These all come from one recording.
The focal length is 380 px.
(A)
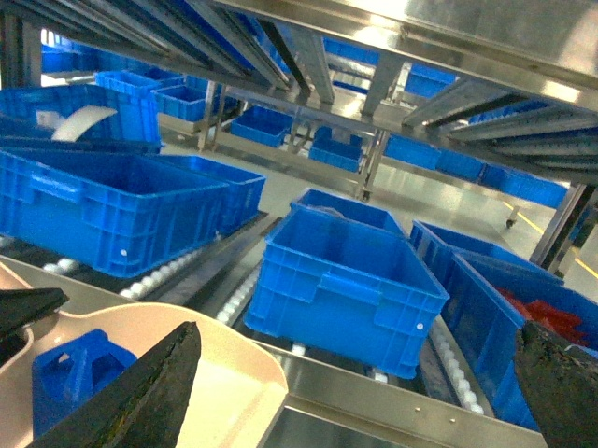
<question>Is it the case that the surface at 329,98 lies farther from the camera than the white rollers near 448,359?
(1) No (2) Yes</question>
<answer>(2)</answer>
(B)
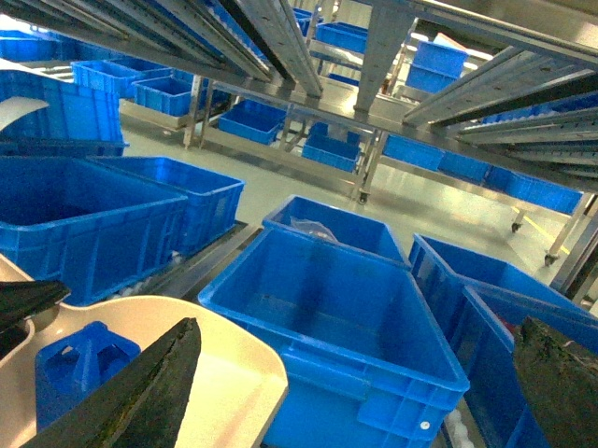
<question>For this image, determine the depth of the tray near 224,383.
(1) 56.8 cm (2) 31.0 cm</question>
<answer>(2)</answer>
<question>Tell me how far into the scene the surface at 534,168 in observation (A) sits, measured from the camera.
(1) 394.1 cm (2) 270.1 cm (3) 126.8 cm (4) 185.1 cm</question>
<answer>(3)</answer>
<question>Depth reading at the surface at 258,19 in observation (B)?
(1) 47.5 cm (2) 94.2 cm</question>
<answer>(1)</answer>
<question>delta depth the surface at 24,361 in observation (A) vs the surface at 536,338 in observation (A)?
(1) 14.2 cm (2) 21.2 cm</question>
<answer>(1)</answer>
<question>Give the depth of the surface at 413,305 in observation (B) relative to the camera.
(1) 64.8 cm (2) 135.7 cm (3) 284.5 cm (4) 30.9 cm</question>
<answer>(1)</answer>
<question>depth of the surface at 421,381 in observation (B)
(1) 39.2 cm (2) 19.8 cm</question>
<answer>(1)</answer>
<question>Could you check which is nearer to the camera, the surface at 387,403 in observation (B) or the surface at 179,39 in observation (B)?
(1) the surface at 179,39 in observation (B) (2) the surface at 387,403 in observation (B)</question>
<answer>(2)</answer>
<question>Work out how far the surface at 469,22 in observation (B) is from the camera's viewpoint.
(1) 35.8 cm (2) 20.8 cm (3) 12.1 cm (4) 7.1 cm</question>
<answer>(2)</answer>
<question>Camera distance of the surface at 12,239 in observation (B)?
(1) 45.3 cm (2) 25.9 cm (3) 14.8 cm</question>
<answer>(1)</answer>
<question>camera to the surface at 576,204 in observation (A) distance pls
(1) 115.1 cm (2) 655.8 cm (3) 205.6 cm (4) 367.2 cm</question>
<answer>(1)</answer>
